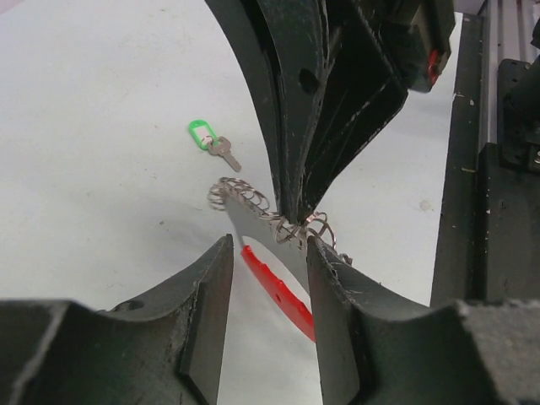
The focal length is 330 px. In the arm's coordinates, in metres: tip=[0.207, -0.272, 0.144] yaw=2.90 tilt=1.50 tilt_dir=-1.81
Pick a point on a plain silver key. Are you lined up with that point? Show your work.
Plain silver key: pixel (220, 148)
Going straight down, the gripper lands at: (272, 327)
Offset right in the image ≈ -0.058 m
Offset up in the image ≈ 0.188 m
Image right, in the arm's axes = (cos(yaw), sin(yaw)) = (cos(2.90), sin(2.90)) = (-0.971, 0.239)
Image up, in the arm's axes = (-sin(yaw), cos(yaw)) = (-0.239, -0.971)
Move = offset right * image right + offset up * image up = -0.058 * (-0.971, 0.239) + 0.188 * (-0.239, -0.971) = (0.011, -0.196) m
Target = tip + move = (0.207, -0.272) + (0.011, -0.196) = (0.218, -0.468) m
Length of the move = sqrt(0.011^2 + (-0.196)^2) = 0.196 m
Lined up (within 0.02 m)? 0.196 >= 0.02, so no
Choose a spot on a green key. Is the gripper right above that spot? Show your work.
Green key: pixel (201, 131)
Going straight down, the gripper lands at: (272, 327)
Offset right in the image ≈ -0.081 m
Offset up in the image ≈ 0.214 m
Image right, in the arm's axes = (cos(yaw), sin(yaw)) = (cos(2.90), sin(2.90)) = (-0.971, 0.239)
Image up, in the arm's axes = (-sin(yaw), cos(yaw)) = (-0.239, -0.971)
Move = offset right * image right + offset up * image up = -0.081 * (-0.971, 0.239) + 0.214 * (-0.239, -0.971) = (0.028, -0.227) m
Target = tip + move = (0.207, -0.272) + (0.028, -0.227) = (0.235, -0.499) m
Length of the move = sqrt(0.028^2 + (-0.227)^2) = 0.229 m
Lined up (within 0.02 m)? 0.229 >= 0.02, so no
